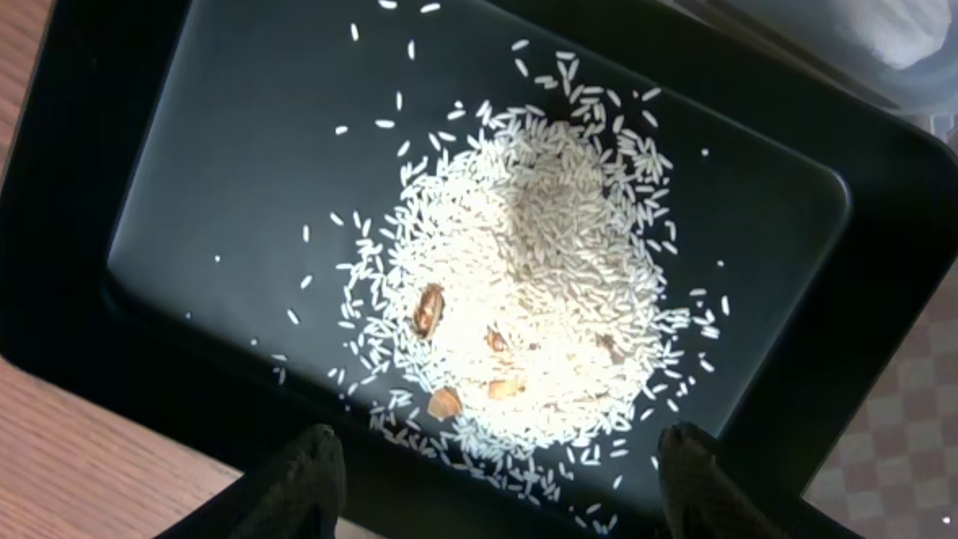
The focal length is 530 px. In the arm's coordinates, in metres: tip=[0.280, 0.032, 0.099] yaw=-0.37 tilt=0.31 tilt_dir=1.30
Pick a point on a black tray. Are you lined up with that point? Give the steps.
Black tray: at (823, 181)
Where the gripper would land: (502, 316)
Error right in the image ≈ 0.116 m
Error up in the image ≈ 0.050 m
Image right, in the arm's axes = (cos(yaw), sin(yaw)) = (cos(-0.37), sin(-0.37)) = (0.932, -0.362)
Image up, in the arm's axes = (-sin(yaw), cos(yaw)) = (0.362, 0.932)
Move = error right × image right + error up × image up = 0.116 × (0.932, -0.362) + 0.050 × (0.362, 0.932) = (0.126, 0.005) m
New position = tip + move = (0.280, 0.032) + (0.126, 0.005) = (0.406, 0.037) m
Length of the move = √(0.126² + 0.005²) = 0.126 m
Lined up (within 0.02 m)? 0.126 ≥ 0.02, so no
